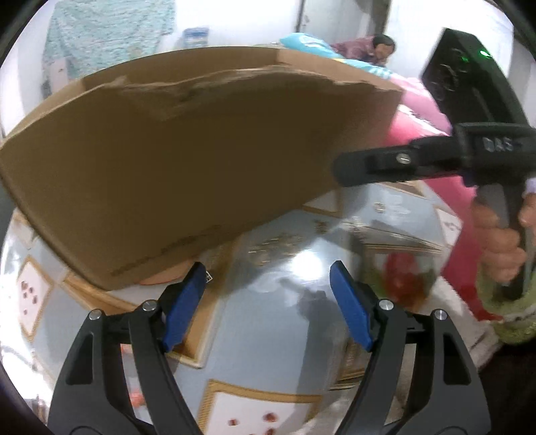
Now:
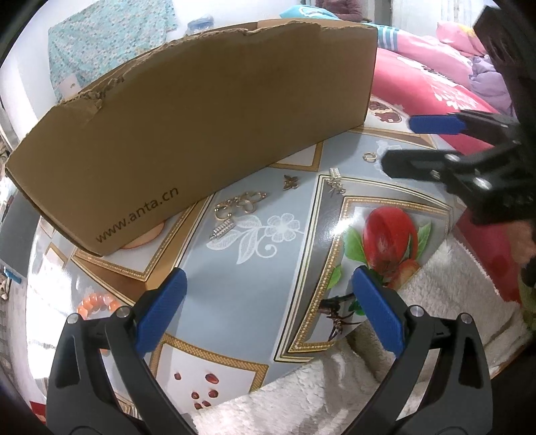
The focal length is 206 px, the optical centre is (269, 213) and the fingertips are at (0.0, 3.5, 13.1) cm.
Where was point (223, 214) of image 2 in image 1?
[262, 256]
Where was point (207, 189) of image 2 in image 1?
[240, 227]
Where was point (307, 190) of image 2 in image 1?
[335, 236]
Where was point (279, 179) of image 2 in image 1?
[310, 223]
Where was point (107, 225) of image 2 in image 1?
[128, 258]
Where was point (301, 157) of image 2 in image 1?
[325, 202]
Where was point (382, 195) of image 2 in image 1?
[393, 243]
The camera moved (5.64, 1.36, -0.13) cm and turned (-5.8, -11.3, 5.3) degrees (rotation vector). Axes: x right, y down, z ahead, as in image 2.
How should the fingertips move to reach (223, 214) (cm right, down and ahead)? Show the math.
In image 1: (262, 256)
Lens distortion: small
Without the rotation = (262, 256) rotated by (5.8, 11.3, -5.3) degrees = (306, 234)
Disparity in x = 306 - 223 = 83 px
Pixels from centre = 306 - 269 = 37 px
Depth = (focal length · move right - pixels from centre · move ahead) / disparity = (206 · 5.64 - 37 · (-0.13)) / 83 = (1161.84 - (-4.81)) / 83 = 1166.65 / 83 = 14.1 cm
Right of the camera = (x - centre x) · depth / focal length = (223 - 269) · 14.1 / 206 = -3.1 cm
Down from the camera = (y - centre y) · depth / focal length = (214 - 213) · 14.1 / 206 = 0.1 cm
From the fingertips = (right, down, depth) - fingertips = (-3.1, 0.1, 14.1) - (0.0, 3.5, 13.1) = (-3.1, -3.4, 1.0) cm
Between the fingers? no
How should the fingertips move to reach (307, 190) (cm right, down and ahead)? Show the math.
In image 1: (335, 236)
Lens distortion: small
Without the rotation = (335, 236) rotated by (5.8, 11.3, -5.3) degrees = (384, 207)
Disparity in x = 384 - 307 = 77 px
Pixels from centre = 384 - 269 = 115 px
Depth = (focal length · move right - pixels from centre · move ahead) / disparity = (206 · 5.64 - 115 · (-0.13)) / 77 = (1161.84 - (-14.95)) / 77 = 1176.79 / 77 = 15.3 cm
Right of the camera = (x - centre x) · depth / focal length = (307 - 269) · 15.3 / 206 = 2.8 cm
Down from the camera = (y - centre y) · depth / focal length = (190 - 213) · 15.3 / 206 = -1.7 cm
From the fingertips = (right, down, depth) - fingertips = (2.8, -1.7, 15.3) - (0.0, 3.5, 13.1) = (2.8, -5.2, 2.2) cm
Between the fingers? no
